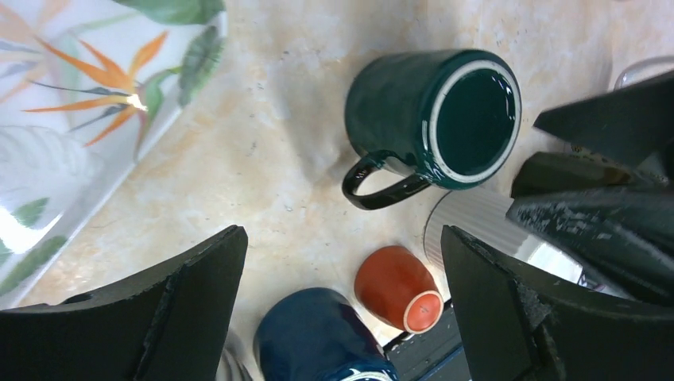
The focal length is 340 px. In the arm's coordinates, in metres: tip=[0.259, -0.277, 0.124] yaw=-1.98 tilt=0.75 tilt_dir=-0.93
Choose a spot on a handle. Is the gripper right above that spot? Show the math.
Handle: pixel (408, 186)
Spot straight below the gripper: (277, 185)
Gap right in the image ≈ 0.062 m
Gap up in the image ≈ 0.008 m
Image right, in the arm's axes = (cos(yaw), sin(yaw)) = (cos(-1.98), sin(-1.98)) = (-0.398, -0.917)
Image up, in the arm's axes = (-sin(yaw), cos(yaw)) = (0.917, -0.398)
Move = gap right × image right + gap up × image up = 0.062 × (-0.398, -0.917) + 0.008 × (0.917, -0.398) = (-0.017, -0.060) m
Target = tip + move = (0.259, -0.277) + (-0.017, -0.060) = (0.242, -0.337) m
Distance to move = √((-0.017)² + (-0.060)²) = 0.062 m
Lined up (within 0.02 m)? 0.062 ≥ 0.02, so no
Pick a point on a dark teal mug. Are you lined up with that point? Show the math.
Dark teal mug: pixel (434, 110)
Spot straight below the gripper: (277, 185)
Gap right in the image ≈ 0.062 m
Gap up in the image ≈ 0.053 m
Image right, in the arm's axes = (cos(yaw), sin(yaw)) = (cos(-1.98), sin(-1.98)) = (-0.398, -0.917)
Image up, in the arm's axes = (-sin(yaw), cos(yaw)) = (0.917, -0.398)
Move = gap right × image right + gap up × image up = 0.062 × (-0.398, -0.917) + 0.053 × (0.917, -0.398) = (0.024, -0.078) m
Target = tip + move = (0.259, -0.277) + (0.024, -0.078) = (0.283, -0.355) m
Distance to move = √(0.024² + (-0.078)²) = 0.082 m
Lined up (within 0.02 m)? 0.082 ≥ 0.02, so no
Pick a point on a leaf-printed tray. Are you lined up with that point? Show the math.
Leaf-printed tray: pixel (108, 61)
Spot straight below the gripper: (277, 185)
Gap right in the image ≈ -0.092 m
Gap up in the image ≈ 0.079 m
Image right, in the arm's axes = (cos(yaw), sin(yaw)) = (cos(-1.98), sin(-1.98)) = (-0.398, -0.917)
Image up, in the arm's axes = (-sin(yaw), cos(yaw)) = (0.917, -0.398)
Move = gap right × image right + gap up × image up = -0.092 × (-0.398, -0.917) + 0.079 × (0.917, -0.398) = (0.109, 0.053) m
Target = tip + move = (0.259, -0.277) + (0.109, 0.053) = (0.368, -0.224) m
Distance to move = √(0.109² + 0.053²) = 0.121 m
Lined up (within 0.02 m)? 0.121 ≥ 0.02, so no
